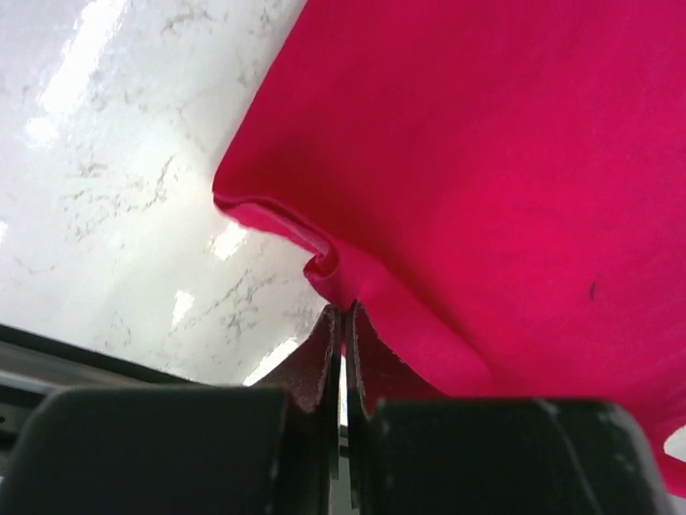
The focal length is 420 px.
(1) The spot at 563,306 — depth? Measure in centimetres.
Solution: 31.8 cm
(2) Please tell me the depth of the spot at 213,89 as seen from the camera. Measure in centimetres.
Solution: 17.3 cm
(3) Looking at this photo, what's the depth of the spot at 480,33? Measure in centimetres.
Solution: 18.5 cm
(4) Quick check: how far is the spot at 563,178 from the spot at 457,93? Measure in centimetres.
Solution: 9.4 cm
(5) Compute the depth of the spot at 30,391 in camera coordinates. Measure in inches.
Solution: 9.3 in
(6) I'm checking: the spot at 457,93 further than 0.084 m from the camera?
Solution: yes
